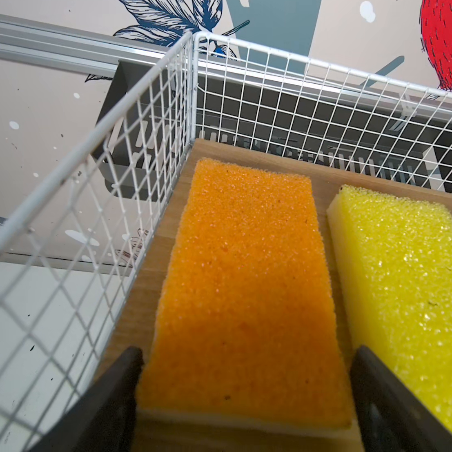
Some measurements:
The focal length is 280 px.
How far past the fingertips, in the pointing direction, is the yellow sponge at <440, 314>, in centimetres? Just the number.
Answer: 2.1
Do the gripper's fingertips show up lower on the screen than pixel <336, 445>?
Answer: Nope.
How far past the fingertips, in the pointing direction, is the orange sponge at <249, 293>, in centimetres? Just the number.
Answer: 1.4
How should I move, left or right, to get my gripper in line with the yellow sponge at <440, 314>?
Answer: right
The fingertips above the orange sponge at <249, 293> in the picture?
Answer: Nope.
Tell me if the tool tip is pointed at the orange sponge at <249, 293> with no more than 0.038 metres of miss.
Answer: Yep.
